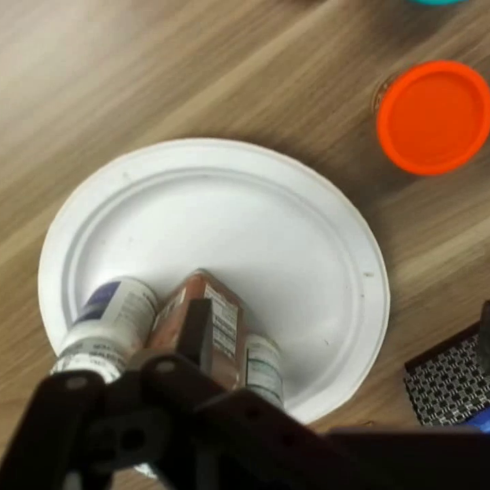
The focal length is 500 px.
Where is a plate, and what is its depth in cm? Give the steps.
Location: (213, 205)
Edges: (54, 219), (388, 315)
Apparent span = √((388 − 54)² + (315 − 219)²) = 348 px
True span ≈ 20.8 cm
Distance from the camera = focal length × true span / apparent span = 500 × 20.8 / 348 = 29.9 cm
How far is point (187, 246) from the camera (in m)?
0.31
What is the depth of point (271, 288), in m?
0.33
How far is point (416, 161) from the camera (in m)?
0.24
